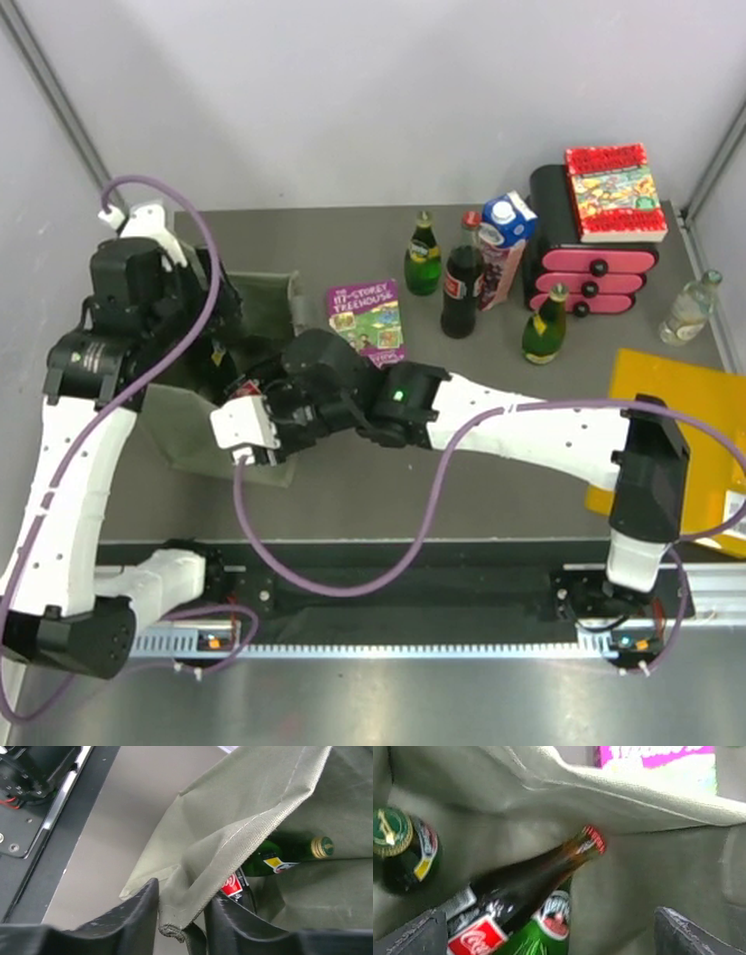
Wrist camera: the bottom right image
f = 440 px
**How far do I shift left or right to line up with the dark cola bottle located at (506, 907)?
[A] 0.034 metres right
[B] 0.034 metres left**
[B]

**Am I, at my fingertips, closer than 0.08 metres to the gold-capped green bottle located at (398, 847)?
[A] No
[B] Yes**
[A]

